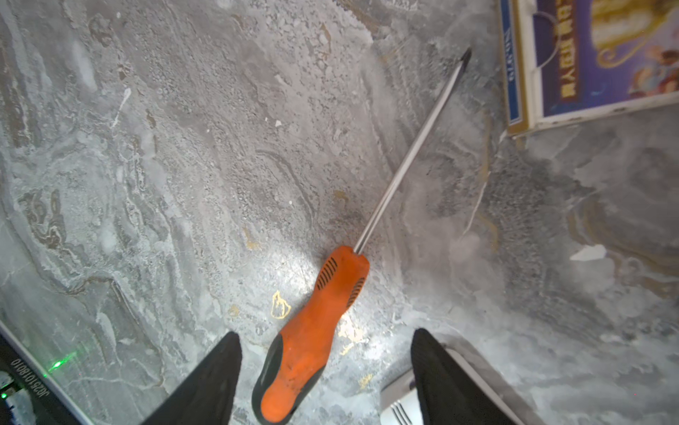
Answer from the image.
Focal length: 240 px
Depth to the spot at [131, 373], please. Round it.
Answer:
It's about 0.19 m away.
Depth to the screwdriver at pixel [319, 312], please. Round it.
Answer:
It's about 0.12 m away.
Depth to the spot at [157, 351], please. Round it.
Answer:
It's about 0.18 m away.
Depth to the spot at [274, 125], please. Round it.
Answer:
It's about 0.13 m away.
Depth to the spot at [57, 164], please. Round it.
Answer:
It's about 0.18 m away.
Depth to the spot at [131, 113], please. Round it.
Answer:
It's about 0.16 m away.
